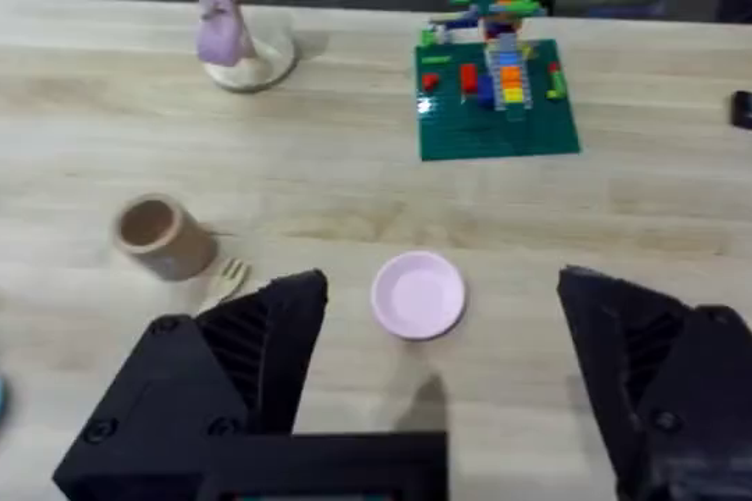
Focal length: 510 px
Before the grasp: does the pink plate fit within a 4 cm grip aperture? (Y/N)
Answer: N.
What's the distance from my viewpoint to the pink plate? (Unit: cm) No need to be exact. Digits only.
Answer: 44
